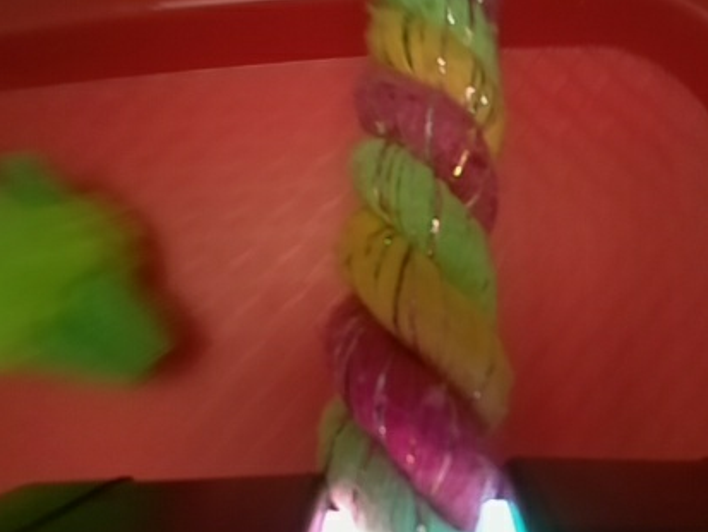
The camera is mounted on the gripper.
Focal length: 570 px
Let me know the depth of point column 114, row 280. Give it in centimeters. The depth is 11.7 cm.
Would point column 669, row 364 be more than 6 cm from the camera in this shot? Yes
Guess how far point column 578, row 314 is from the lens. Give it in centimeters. Close to 13.9 cm.
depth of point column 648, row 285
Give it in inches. Around 5.5 in.
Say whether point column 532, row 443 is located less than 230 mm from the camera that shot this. Yes
